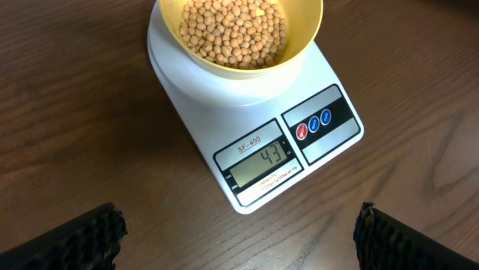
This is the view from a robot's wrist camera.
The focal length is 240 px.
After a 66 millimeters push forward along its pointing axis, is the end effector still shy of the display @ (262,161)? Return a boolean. True
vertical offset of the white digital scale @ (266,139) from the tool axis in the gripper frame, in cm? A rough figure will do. 3 centimeters down
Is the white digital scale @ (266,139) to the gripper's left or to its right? Right
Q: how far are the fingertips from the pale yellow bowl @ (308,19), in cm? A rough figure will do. 16 centimeters
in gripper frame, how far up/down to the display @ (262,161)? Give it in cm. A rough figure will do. 5 centimeters down
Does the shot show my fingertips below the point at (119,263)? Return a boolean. False
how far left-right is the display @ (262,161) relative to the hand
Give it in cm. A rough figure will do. 2 centimeters right
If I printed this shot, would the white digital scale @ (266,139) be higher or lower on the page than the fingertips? Higher
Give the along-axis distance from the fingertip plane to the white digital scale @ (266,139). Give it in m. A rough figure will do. 0.13 meters
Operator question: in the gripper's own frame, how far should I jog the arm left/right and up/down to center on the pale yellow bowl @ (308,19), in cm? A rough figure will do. 5 centimeters right, then 7 centimeters up
